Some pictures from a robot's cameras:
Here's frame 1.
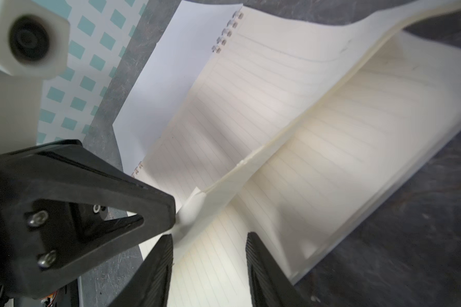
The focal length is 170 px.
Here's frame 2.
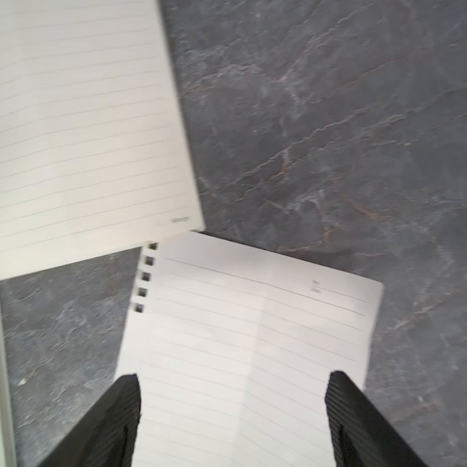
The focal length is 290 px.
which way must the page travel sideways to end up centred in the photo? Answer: right
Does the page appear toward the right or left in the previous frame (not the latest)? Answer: right
